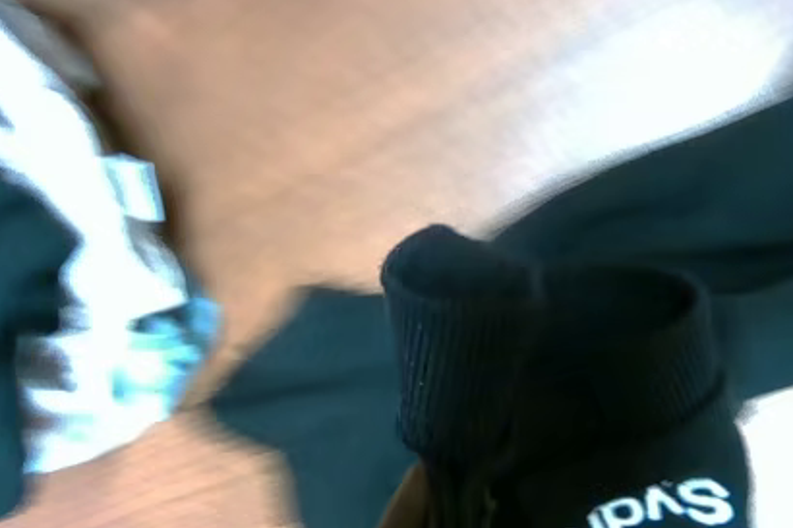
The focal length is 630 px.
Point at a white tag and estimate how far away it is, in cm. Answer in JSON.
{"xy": [130, 171], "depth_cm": 37.4}
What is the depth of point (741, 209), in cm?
34.1
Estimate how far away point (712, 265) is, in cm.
34.3
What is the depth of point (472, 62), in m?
0.384
